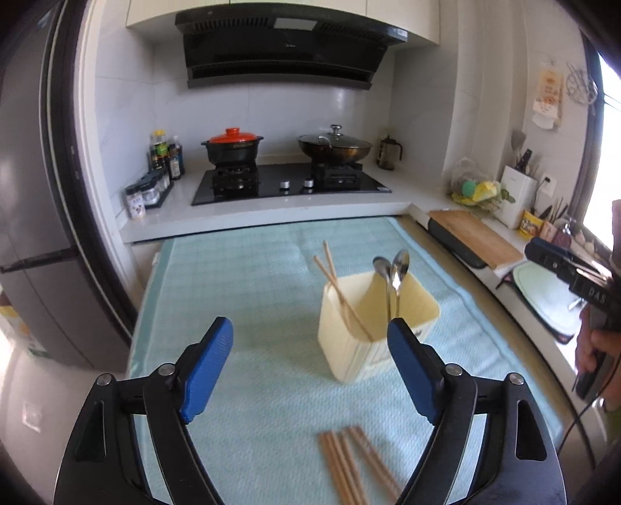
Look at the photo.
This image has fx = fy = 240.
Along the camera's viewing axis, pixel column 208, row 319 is 0.441 m out.
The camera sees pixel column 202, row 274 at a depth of 0.543 m.
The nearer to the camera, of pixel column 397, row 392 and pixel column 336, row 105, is pixel column 397, row 392.
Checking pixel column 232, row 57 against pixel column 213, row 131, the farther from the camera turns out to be pixel column 213, row 131.
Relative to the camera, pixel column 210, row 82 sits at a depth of 0.783 m.
